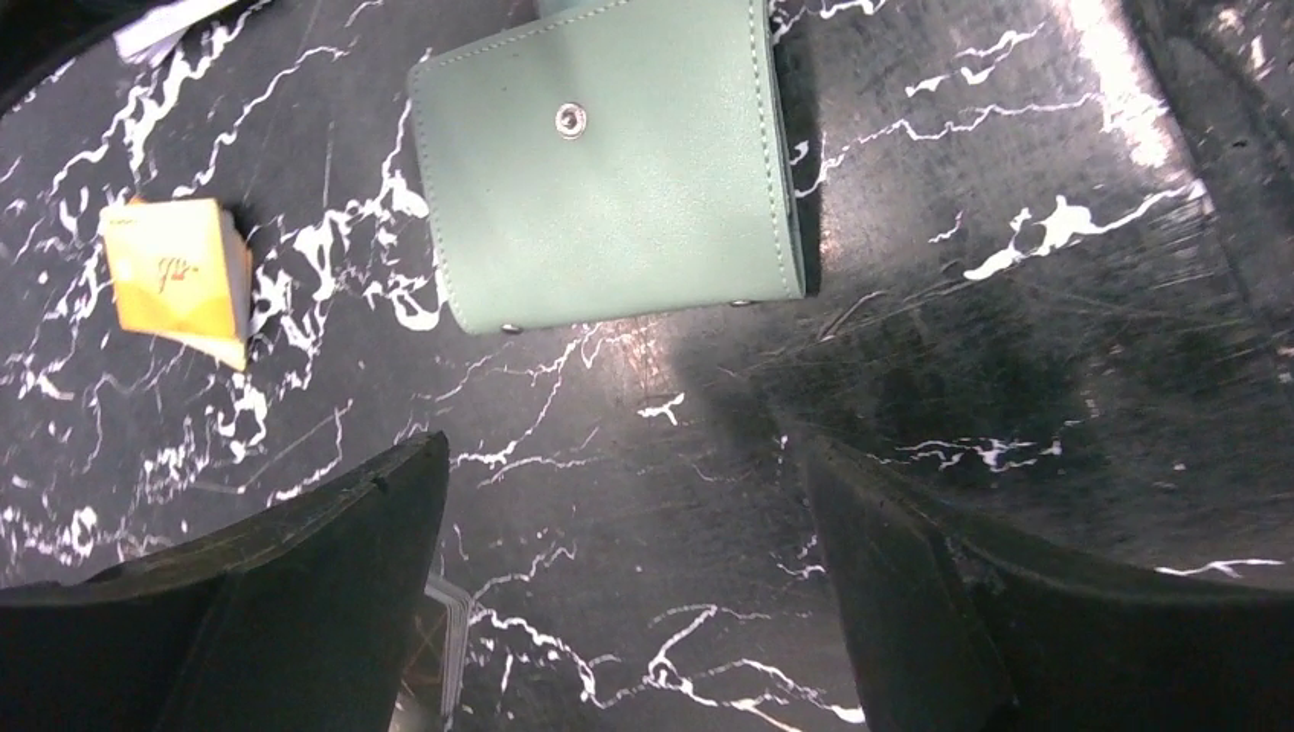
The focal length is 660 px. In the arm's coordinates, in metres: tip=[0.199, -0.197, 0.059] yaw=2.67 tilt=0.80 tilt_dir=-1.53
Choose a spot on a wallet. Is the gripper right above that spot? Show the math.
Wallet: pixel (600, 133)
Going straight down, the gripper lands at: (697, 405)
Gap right in the picture: about -0.019 m
Gap up in the picture: about 0.072 m
Picture right, in the arm's axes = (cos(yaw), sin(yaw)) = (cos(2.67), sin(2.67)) = (-0.891, 0.454)
Picture up, in the arm's axes = (-sin(yaw), cos(yaw)) = (-0.454, -0.891)
Move = gap right * picture right + gap up * picture up = -0.019 * (-0.891, 0.454) + 0.072 * (-0.454, -0.891) = (-0.016, -0.073) m
Goal = tip + move = (0.199, -0.197) + (-0.016, -0.073) = (0.183, -0.270) m
Length of the move = sqrt((-0.016)^2 + (-0.073)^2) = 0.075 m
Lined up (within 0.02 m)? 0.075 >= 0.02, so no
